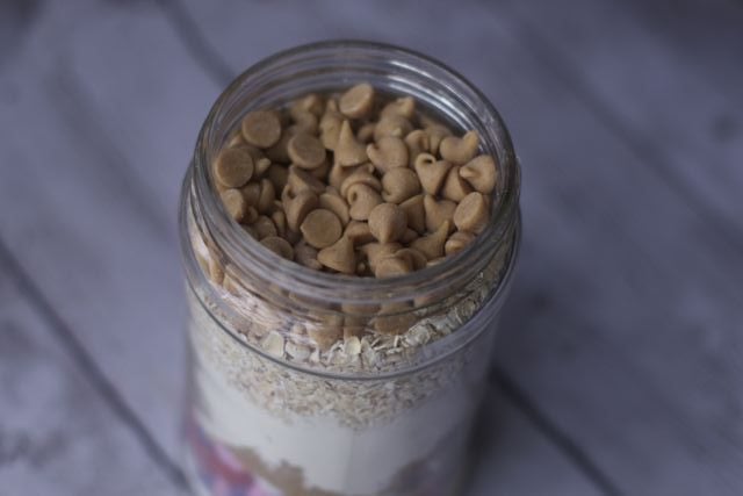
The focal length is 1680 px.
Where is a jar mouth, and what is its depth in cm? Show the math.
Position in the image: (339, 281)
Opposite edges: (193, 179), (518, 172)
Apparent size = √((518 − 193)² + (179 − 172)²) = 325 px
True size ≈ 7.4 cm
Depth = focal length × true size / apparent size = 1680 × 7.4 / 325 = 38.3 cm
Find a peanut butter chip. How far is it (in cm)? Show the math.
Position in the image: (348, 148)
Opposite edges: (344, 121), (354, 164)
Apparent size = √((354 − 344)² + (164 − 121)²) = 44 px
True size ≈ 1.1 cm
Depth = focal length × true size / apparent size = 1680 × 1.1 / 44 = 42.0 cm
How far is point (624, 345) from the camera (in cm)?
49.3
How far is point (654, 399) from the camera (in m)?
0.484
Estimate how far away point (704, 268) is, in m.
0.507
